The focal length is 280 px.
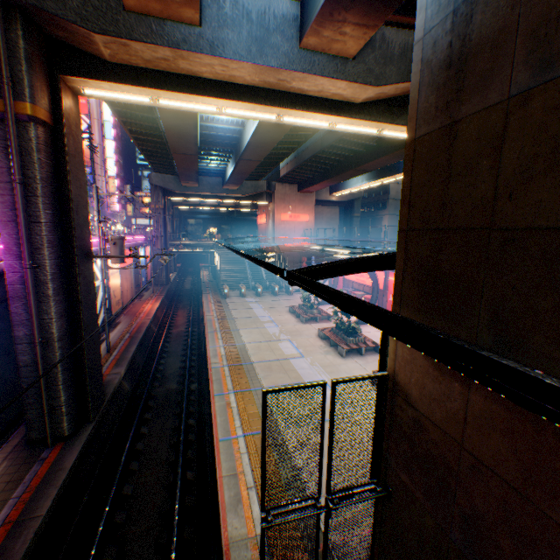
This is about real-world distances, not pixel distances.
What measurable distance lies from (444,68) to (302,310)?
22553 mm

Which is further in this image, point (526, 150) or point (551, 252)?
point (526, 150)

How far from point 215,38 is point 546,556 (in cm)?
1314

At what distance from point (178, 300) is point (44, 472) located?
1101 inches

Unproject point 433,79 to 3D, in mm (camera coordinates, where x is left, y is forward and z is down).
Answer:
(-2327, 4242, -3042)

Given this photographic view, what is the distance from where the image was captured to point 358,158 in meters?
26.5

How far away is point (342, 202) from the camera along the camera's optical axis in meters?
47.0

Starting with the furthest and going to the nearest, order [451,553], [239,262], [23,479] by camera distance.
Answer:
[239,262]
[23,479]
[451,553]

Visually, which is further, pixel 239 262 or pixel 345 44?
pixel 239 262

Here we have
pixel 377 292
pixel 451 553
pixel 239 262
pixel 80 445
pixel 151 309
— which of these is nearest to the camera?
pixel 451 553

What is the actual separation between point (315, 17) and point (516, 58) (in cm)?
769

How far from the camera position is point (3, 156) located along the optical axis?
844cm

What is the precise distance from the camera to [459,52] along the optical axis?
3.81 metres

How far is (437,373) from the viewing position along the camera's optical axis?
4.31 m

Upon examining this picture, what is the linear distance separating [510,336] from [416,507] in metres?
3.62

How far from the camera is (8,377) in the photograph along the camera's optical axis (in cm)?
1035

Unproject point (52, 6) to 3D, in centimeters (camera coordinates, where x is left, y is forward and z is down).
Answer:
(629, 773, -755)

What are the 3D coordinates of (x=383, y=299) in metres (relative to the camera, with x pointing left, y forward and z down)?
(-9.08, 24.52, 1.72)

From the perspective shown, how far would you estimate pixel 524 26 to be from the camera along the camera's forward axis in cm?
306

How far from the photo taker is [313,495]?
5289 millimetres

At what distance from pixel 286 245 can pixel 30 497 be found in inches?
476

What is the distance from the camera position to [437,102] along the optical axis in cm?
418
